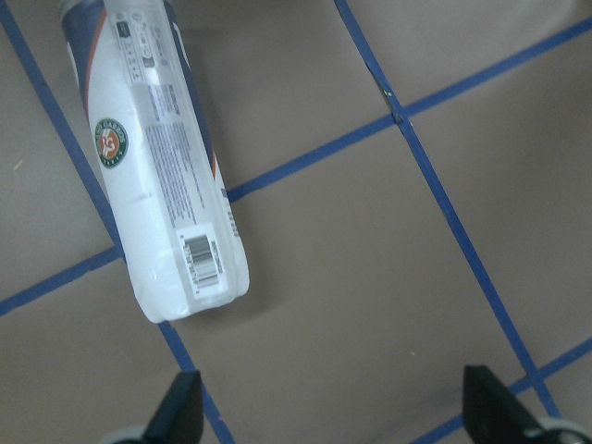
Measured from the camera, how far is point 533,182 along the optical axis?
35.6 cm

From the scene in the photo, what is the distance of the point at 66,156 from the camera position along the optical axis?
324 mm

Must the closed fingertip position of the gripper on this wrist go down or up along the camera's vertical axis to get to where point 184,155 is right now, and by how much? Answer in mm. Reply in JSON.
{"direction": "up", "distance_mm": 100}

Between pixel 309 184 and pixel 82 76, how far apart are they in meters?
0.171

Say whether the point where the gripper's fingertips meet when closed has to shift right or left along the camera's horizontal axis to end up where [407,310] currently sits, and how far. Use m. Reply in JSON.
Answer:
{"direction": "right", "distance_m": 0.076}

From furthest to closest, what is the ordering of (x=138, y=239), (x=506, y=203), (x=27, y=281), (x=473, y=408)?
(x=506, y=203) → (x=27, y=281) → (x=138, y=239) → (x=473, y=408)

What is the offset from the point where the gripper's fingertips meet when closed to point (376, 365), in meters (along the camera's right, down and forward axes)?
(0.051, 0.055, 0.178)

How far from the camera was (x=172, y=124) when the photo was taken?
266 mm

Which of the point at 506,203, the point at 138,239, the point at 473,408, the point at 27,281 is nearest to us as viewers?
the point at 473,408

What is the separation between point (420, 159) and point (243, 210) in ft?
0.486

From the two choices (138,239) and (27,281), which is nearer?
(138,239)

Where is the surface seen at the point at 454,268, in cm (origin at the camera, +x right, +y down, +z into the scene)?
(12.7, 3.7, 34.7)

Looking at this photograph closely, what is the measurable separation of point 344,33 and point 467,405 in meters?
0.297

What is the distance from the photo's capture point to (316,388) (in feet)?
1.095

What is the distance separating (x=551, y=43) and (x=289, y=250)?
0.283 metres

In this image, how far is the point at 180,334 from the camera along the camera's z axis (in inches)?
12.84

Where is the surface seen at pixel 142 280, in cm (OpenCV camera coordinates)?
(-9.3, 3.4, 25.8)

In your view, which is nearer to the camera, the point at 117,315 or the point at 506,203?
the point at 117,315

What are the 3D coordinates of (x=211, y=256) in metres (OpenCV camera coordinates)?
(-0.053, 0.020, 0.264)

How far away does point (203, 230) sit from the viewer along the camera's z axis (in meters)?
0.265

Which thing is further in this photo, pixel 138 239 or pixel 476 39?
pixel 476 39

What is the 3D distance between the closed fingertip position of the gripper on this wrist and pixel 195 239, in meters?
0.133

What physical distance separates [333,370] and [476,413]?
0.691ft

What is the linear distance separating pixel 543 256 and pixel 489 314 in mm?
66

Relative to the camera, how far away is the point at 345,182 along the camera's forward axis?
0.342 meters

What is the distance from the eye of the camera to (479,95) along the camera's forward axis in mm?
355

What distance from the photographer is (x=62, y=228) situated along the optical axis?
12.66 inches
